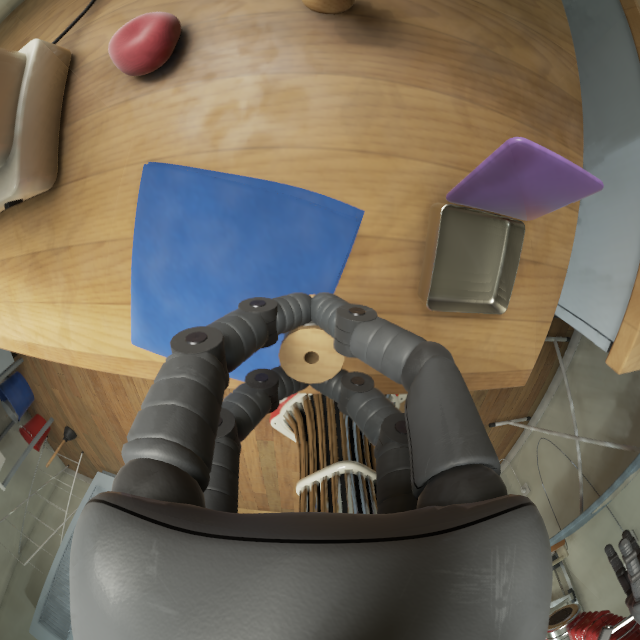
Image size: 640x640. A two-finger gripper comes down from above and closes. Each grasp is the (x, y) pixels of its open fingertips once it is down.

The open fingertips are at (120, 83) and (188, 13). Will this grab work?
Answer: Yes

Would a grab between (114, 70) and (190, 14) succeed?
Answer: Yes

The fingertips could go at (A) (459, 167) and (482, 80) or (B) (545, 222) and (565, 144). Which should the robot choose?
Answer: B

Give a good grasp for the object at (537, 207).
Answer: [[543, 219], [545, 135]]

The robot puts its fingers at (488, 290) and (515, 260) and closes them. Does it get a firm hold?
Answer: No

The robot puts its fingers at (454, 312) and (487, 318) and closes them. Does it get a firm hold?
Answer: No

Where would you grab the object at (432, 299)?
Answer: [[474, 323], [483, 284]]

